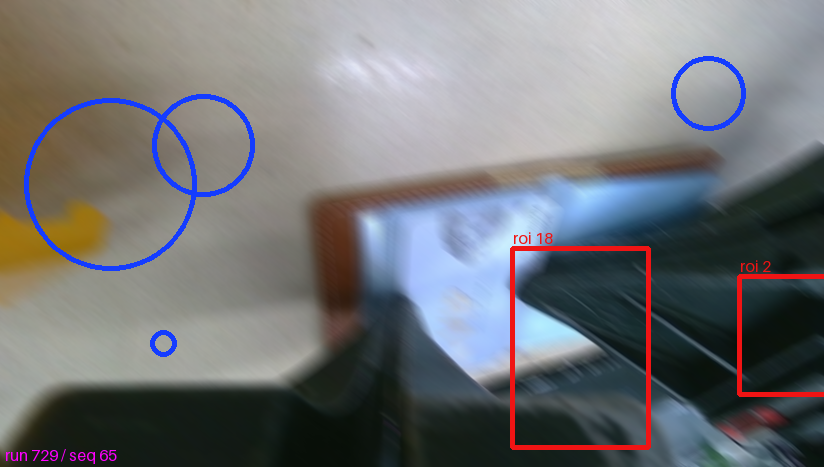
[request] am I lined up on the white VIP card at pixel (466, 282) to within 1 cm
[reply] No
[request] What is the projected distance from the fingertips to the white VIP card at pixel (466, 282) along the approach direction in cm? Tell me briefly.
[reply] 0.9 cm or so.
